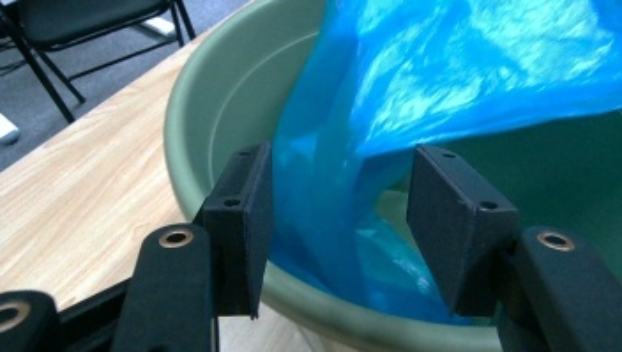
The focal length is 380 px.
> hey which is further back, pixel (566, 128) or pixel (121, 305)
pixel (566, 128)
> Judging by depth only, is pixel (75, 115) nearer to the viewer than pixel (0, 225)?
no
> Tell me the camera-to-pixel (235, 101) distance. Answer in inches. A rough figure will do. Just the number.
8
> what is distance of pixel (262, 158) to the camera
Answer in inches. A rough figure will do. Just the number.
4
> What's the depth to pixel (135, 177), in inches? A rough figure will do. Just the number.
16
